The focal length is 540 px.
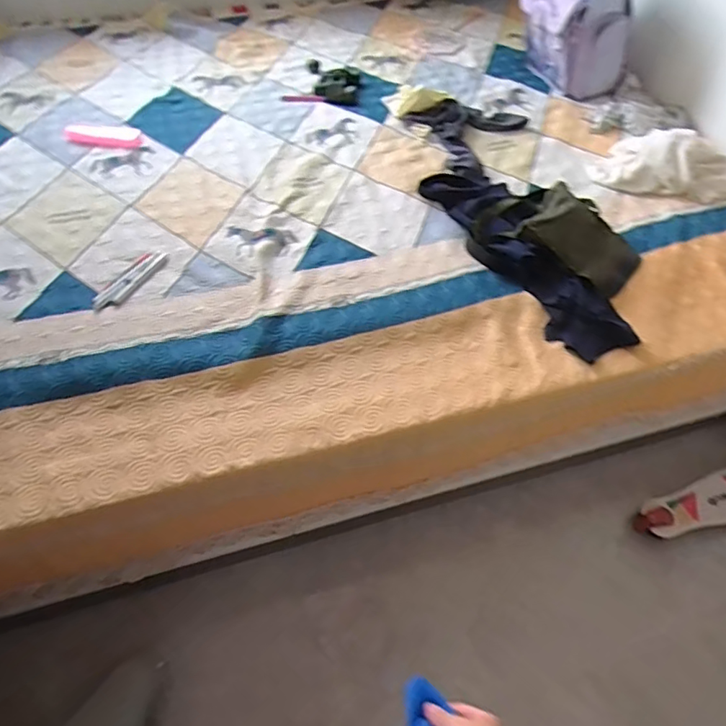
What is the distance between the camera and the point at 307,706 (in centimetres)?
110.3

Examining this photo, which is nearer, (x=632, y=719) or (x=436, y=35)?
(x=632, y=719)

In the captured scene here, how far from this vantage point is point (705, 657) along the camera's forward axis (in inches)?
44.92

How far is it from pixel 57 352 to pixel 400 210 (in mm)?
813

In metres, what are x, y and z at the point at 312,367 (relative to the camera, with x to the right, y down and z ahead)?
(-0.099, 0.009, 1.060)

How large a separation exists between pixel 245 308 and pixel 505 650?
934mm

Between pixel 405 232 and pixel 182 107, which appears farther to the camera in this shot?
pixel 182 107

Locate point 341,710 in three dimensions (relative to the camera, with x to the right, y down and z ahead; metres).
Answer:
(-0.044, 0.714, 1.102)

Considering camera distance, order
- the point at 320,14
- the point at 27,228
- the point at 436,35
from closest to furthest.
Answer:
the point at 27,228
the point at 436,35
the point at 320,14

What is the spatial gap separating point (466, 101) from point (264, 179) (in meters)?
0.70

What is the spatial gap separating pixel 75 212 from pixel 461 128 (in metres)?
1.03

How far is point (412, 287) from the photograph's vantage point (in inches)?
46.43

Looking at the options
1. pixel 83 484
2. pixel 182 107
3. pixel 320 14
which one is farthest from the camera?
pixel 320 14

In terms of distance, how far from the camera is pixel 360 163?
4.679ft

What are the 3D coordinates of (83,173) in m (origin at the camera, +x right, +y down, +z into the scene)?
(-0.673, -0.454, 1.289)

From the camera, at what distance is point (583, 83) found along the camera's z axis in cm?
162.5

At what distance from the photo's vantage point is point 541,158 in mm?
1478

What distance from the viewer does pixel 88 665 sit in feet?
3.71

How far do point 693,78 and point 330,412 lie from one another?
1.55 m

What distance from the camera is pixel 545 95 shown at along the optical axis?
166.6cm

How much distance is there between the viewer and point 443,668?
1.17m

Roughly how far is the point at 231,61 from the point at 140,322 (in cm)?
107.6

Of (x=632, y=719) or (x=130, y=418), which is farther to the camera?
(x=632, y=719)
